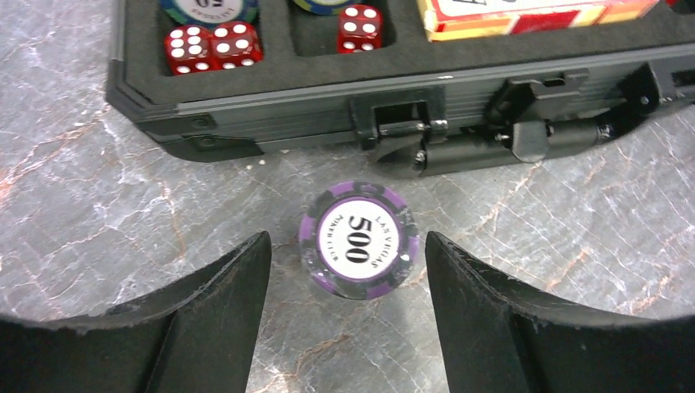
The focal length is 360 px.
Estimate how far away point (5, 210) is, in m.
0.178
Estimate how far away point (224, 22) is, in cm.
15.2
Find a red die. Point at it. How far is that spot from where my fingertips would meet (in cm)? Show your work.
Where the fingertips would meet: pixel (348, 242), depth ≈ 14.9 cm
Red die: pixel (361, 18), depth ≈ 14.4 cm
Forward = object depth − fingertip depth = 14.4 − 14.9 = -0.5 cm
Right of the fingertips ≈ 0.5 cm
Down from the fingertips ≈ -9.2 cm
Total distance = √(forward² + right² + down²) = √((-0.5)² + 0.5² + (-9.2)²) = 9.2 cm
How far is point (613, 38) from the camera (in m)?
0.138
